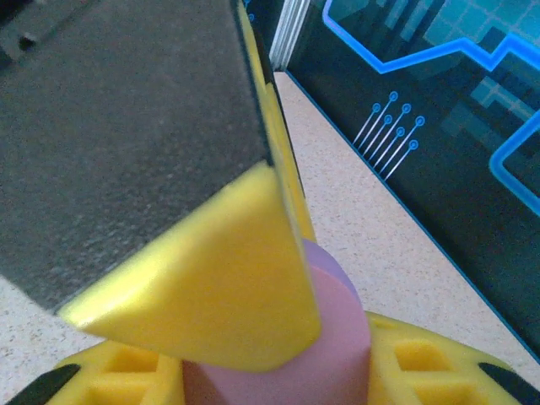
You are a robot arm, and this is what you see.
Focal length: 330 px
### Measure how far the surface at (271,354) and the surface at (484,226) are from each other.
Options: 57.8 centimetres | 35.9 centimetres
57.8 centimetres

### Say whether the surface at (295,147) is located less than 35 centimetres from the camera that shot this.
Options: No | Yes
No

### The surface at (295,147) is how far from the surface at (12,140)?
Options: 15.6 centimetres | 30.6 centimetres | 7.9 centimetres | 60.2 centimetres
60.2 centimetres

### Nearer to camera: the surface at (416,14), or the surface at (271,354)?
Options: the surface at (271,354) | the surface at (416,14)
the surface at (271,354)

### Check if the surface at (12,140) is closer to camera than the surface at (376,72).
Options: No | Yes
Yes

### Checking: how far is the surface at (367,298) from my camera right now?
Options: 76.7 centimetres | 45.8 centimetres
45.8 centimetres

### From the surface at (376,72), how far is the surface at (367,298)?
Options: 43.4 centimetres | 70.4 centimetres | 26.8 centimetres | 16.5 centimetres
43.4 centimetres

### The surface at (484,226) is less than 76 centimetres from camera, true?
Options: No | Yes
Yes

